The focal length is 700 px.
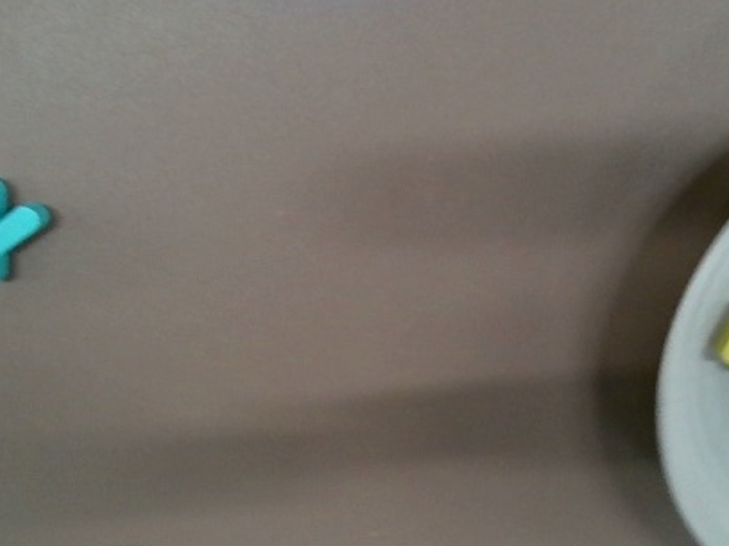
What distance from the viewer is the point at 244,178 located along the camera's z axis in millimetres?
231

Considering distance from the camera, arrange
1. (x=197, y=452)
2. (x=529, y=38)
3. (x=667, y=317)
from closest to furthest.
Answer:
1. (x=529, y=38)
2. (x=667, y=317)
3. (x=197, y=452)

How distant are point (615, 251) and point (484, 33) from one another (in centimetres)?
8.4

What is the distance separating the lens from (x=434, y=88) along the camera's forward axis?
0.221 meters

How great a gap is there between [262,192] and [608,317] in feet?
0.414

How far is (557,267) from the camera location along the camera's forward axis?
23.4 centimetres

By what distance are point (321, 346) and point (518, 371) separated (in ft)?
0.233

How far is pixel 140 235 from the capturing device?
0.781ft

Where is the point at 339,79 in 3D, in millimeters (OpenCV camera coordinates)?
(-8, -60, 222)

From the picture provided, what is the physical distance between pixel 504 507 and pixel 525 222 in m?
0.112

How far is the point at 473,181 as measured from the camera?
228 mm

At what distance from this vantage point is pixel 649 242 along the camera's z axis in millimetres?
231

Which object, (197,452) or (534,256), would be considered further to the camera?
(197,452)

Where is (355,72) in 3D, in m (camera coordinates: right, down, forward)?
(-0.003, -0.062, 0.221)

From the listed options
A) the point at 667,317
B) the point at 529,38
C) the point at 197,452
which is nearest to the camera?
the point at 529,38

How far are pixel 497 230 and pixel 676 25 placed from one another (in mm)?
83

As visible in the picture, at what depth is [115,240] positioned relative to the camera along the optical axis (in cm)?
23.9

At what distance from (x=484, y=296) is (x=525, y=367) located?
0.102 feet

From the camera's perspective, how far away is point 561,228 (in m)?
0.231

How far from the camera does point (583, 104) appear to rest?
220mm

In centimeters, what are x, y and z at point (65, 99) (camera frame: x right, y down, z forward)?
(-9.4, -5.5, 22.7)

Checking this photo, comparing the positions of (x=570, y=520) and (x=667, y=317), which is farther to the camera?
(x=570, y=520)
